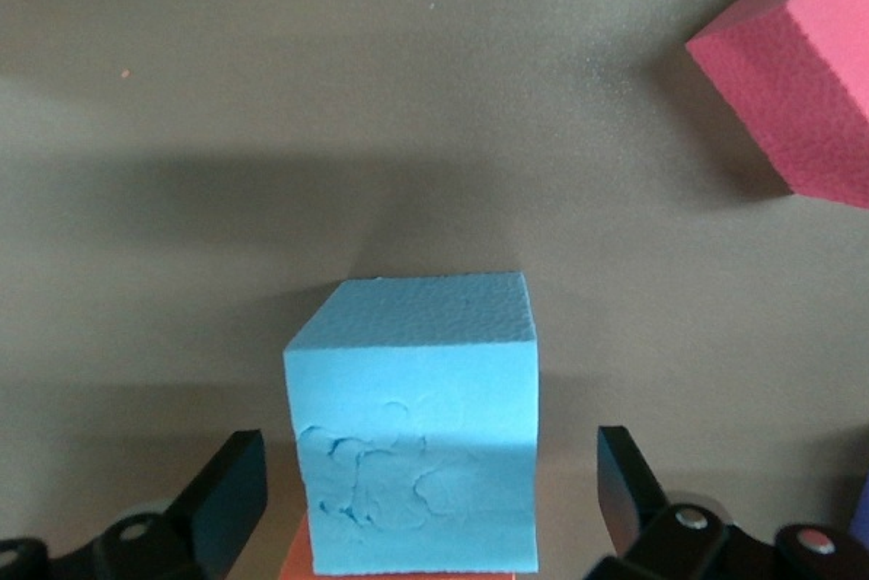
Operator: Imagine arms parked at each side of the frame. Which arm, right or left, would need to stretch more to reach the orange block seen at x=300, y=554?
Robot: Right
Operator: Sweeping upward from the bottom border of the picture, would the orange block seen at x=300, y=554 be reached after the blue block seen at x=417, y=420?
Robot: No
